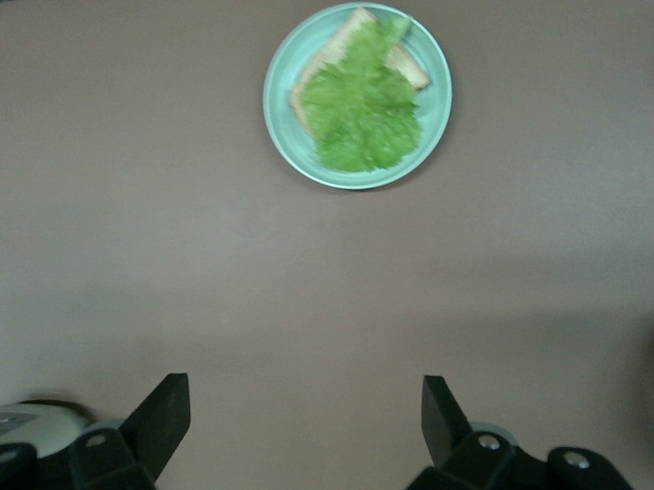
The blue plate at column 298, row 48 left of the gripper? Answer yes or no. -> yes
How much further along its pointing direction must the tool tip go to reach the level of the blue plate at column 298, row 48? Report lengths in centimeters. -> About 29.0 cm along the axis.
